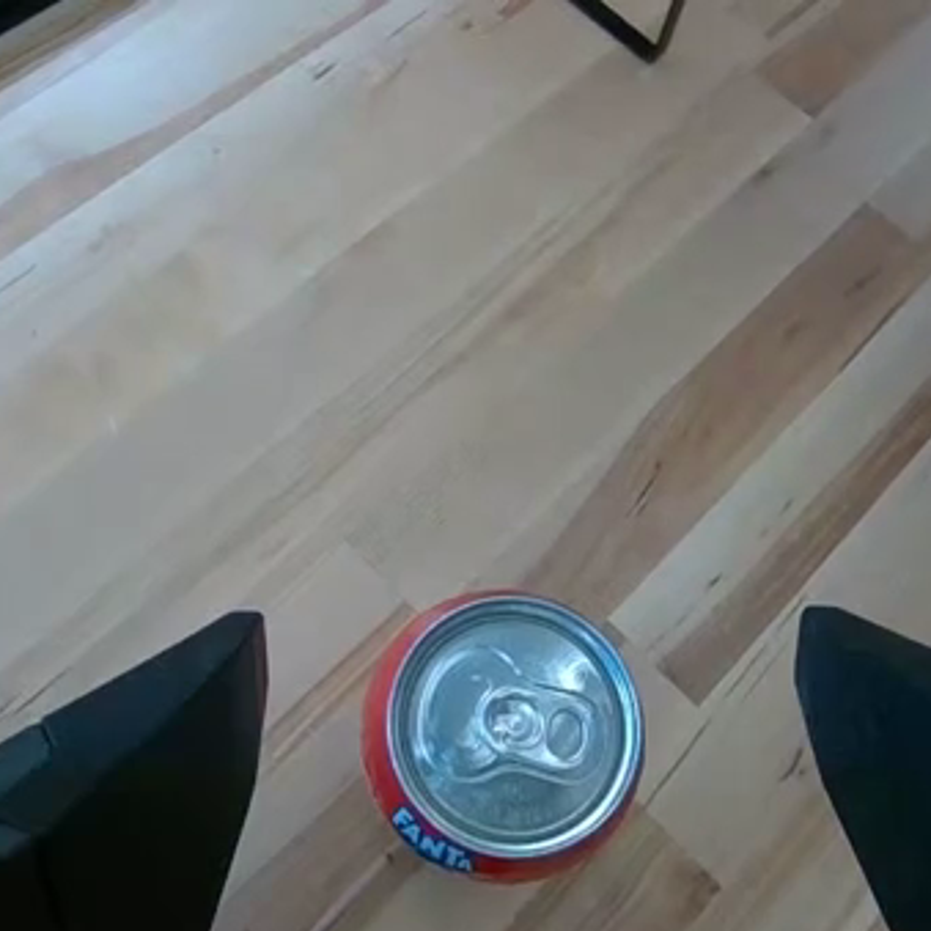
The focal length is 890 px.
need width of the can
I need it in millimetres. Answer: 60 mm
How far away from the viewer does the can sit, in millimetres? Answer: 190 mm
